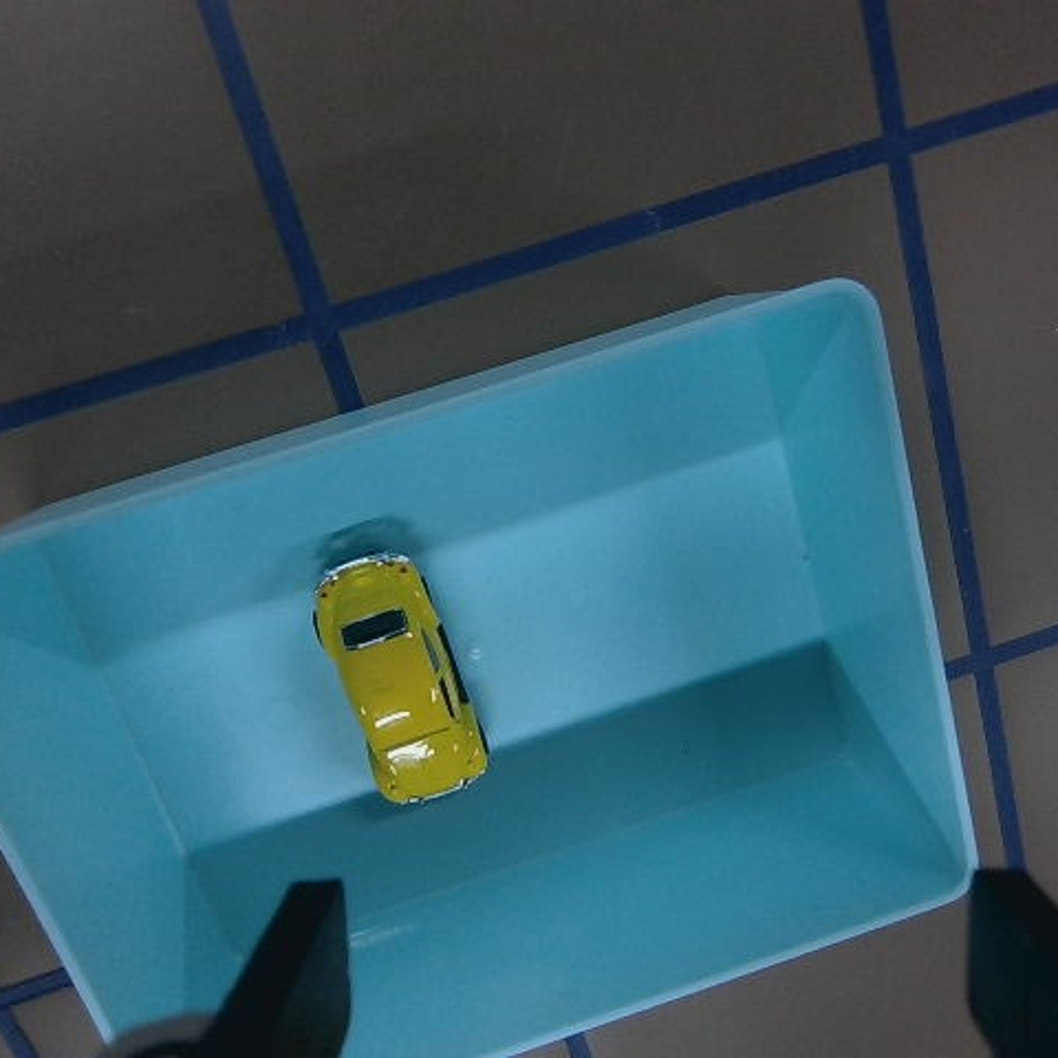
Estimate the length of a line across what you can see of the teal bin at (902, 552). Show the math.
Physical size ≈ 31.6 cm
Edges: (9, 863), (926, 583)
Size in pixels = √((926 - 9)² + (863 - 583)²) = 959 px
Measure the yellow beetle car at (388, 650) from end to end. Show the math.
Physical size ≈ 10.7 cm
Edges: (352, 560), (445, 793)
Size in pixels = √((445 - 352)² + (793 - 560)²) = 251 px
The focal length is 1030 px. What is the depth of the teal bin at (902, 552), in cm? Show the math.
Depth = focal length × physical size / size in pixels = 1030 × 31.6 / 959 = 33.9 cm
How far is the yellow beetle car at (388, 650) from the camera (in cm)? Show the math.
Depth = focal length × physical size / size in pixels = 1030 × 10.7 / 251 = 43.9 cm
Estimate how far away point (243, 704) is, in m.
0.432
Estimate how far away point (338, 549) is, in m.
0.420
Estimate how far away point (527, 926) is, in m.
0.434
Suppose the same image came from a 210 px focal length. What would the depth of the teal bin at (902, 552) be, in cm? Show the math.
Depth = focal length × physical size / size in pixels = 210 × 31.6 / 959 = 6.9 cm
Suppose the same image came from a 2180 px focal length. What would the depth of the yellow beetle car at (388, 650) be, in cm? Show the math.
Depth = focal length × physical size / size in pixels = 2180 × 10.7 / 251 = 92.9 cm
